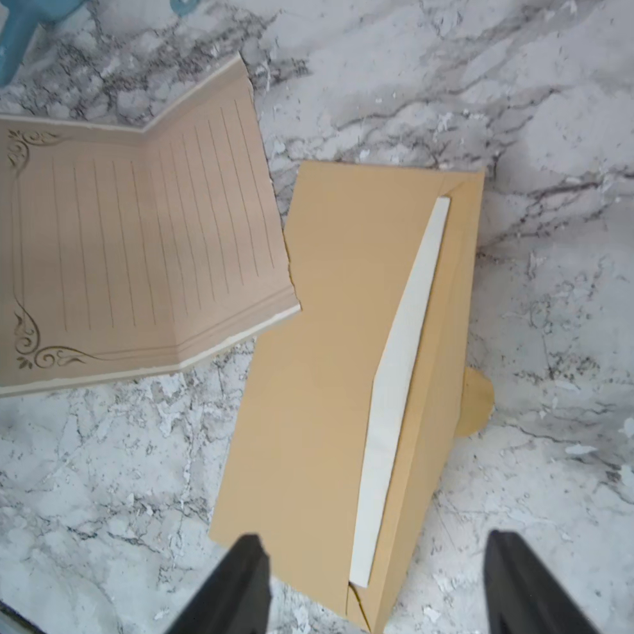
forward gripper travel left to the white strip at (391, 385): 123 mm
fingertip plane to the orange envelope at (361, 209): 182 mm
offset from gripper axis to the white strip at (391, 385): 11 mm right / 41 mm down
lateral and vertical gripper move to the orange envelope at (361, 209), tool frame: 5 mm left / 30 mm up
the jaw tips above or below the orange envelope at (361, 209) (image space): below
